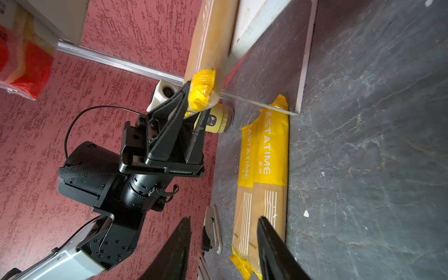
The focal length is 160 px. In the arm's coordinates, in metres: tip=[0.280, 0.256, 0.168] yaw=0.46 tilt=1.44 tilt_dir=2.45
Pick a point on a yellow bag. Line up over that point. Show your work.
Yellow bag: at (210, 43)
Spot straight below the gripper: (402, 240)
Gap right in the picture ~ 0.045 m (measured parallel to the ground, though from here the point appears left of the landing spot)
Gap up in the picture ~ 0.115 m
Picture right, in the arm's axes = (cos(yaw), sin(yaw)) = (cos(0.46), sin(0.46)) = (0.896, 0.444)
Picture up, in the arm's axes = (-sin(yaw), cos(yaw)) = (-0.444, 0.896)
Move = gap right * picture right + gap up * picture up = 0.045 * (0.896, 0.444) + 0.115 * (-0.444, 0.896) = (-0.011, 0.123) m
Target = tip + move = (0.280, 0.256) + (-0.011, 0.123) = (0.269, 0.379) m
Length of the move = sqrt((-0.011)**2 + 0.123**2) = 0.123 m
Lined up before moving (within 0.02 m)? 0.123 >= 0.02, so no
